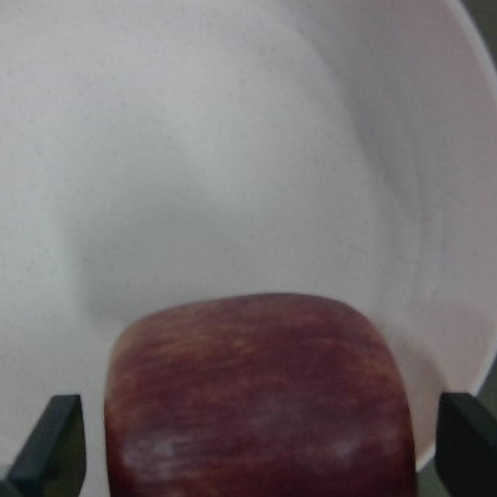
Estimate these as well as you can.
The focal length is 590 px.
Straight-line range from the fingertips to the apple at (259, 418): 4.8 cm.
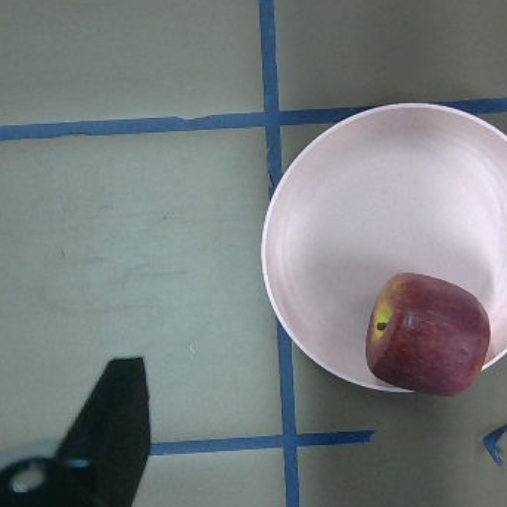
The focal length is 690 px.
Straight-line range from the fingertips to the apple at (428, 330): 26.4 cm.
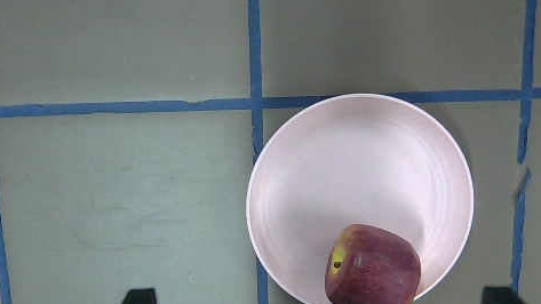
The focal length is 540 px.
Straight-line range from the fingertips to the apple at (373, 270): 26.7 cm.
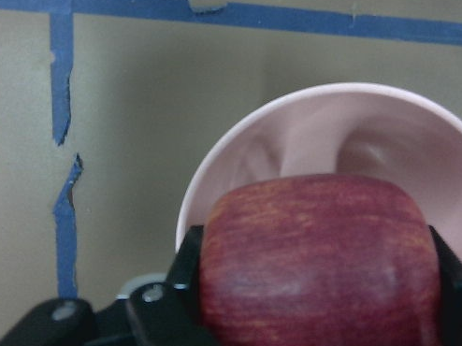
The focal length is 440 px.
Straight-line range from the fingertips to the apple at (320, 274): 4.9 cm.
